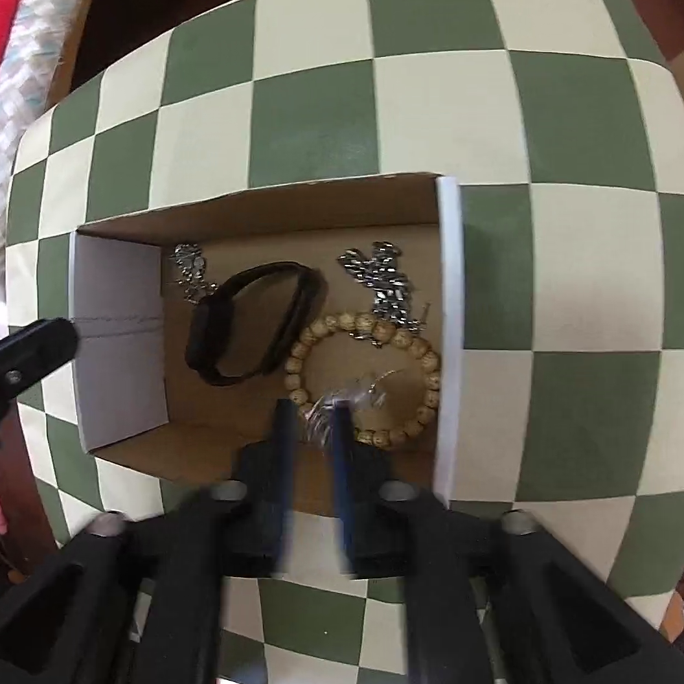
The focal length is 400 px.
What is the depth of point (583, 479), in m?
0.152
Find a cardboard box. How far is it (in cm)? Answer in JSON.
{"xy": [146, 409], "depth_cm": 21.5}
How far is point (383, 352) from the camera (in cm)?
18.6
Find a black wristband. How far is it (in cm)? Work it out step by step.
Pixel: (214, 313)
Edges: (208, 294), (291, 344)
Apparent size = √((291 − 208)² + (344 − 294)²) = 97 px
Physical size ≈ 4.7 cm
Depth = focal length × physical size / apparent size = 400 × 4.7 / 97 = 19.4 cm
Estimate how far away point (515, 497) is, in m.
0.165
